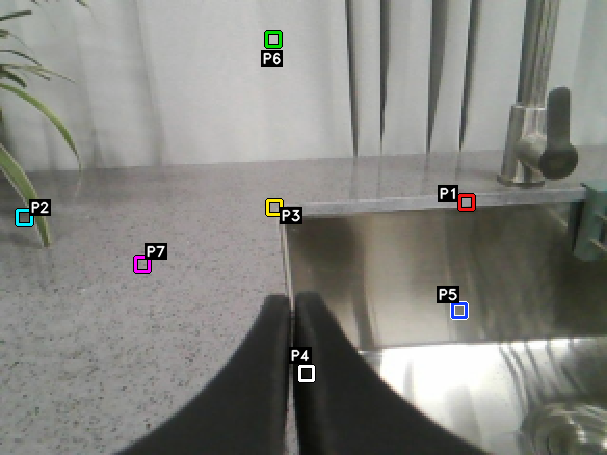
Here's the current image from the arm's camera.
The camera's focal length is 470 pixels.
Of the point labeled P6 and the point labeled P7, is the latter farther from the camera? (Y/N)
N

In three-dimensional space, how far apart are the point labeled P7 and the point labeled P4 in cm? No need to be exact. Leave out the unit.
34

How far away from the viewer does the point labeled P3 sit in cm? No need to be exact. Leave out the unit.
51

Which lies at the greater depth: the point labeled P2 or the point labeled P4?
point labeled P2

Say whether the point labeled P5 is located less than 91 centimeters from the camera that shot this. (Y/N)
Y

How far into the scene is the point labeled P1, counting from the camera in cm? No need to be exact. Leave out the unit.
53

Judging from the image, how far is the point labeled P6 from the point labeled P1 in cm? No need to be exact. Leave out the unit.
32

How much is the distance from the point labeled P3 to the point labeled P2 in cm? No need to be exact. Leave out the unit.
27

